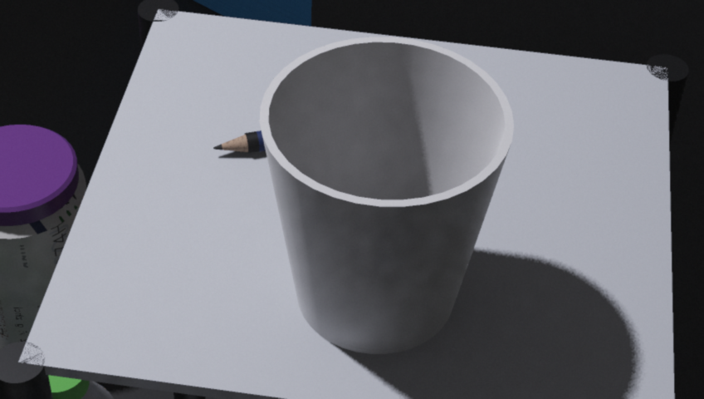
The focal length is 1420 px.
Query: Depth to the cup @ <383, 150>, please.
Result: About 21.1 inches
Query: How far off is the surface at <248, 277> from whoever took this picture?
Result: About 21.6 inches
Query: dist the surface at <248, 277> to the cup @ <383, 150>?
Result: About 2.8 inches
